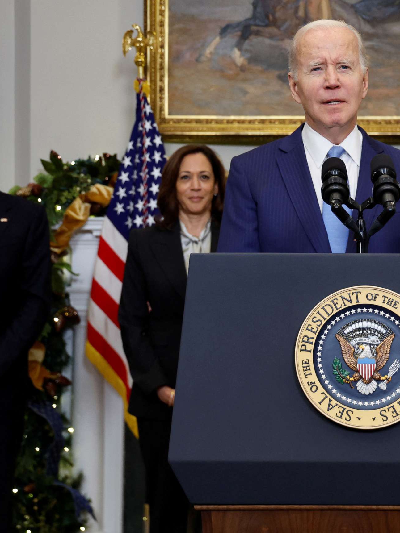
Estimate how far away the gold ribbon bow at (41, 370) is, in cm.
395.7
